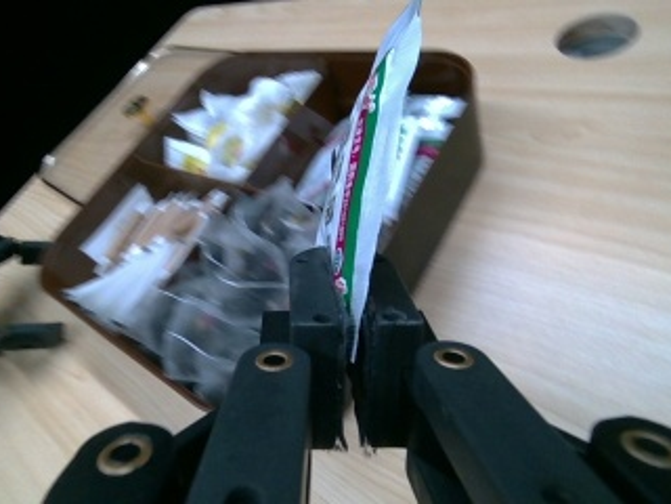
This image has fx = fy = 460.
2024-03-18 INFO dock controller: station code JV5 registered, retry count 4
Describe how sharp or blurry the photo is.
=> The photo is somewhat blurry, especially in the background.
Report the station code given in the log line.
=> JV5
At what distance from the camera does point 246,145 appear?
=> 335 millimeters
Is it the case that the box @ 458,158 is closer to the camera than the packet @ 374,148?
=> No
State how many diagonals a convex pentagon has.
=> A convex pentagon has five diagonals.
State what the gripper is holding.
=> A slim white packet with green and red markings
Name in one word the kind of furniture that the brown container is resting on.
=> Table
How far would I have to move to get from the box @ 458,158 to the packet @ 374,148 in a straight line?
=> 194 millimeters
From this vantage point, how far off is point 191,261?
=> 281 millimeters
